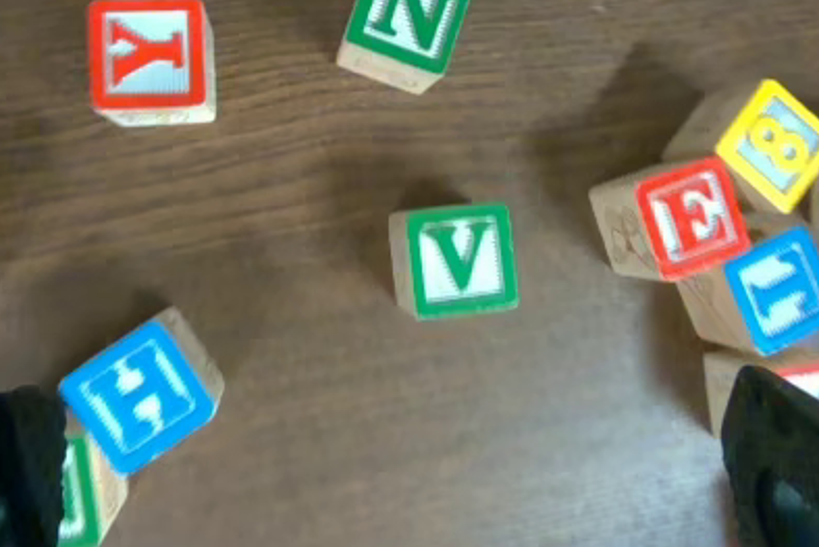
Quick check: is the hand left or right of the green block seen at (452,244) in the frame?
Left.
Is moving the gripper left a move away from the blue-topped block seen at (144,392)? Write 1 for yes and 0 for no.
0
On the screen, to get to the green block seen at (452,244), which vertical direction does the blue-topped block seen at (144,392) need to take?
Up.
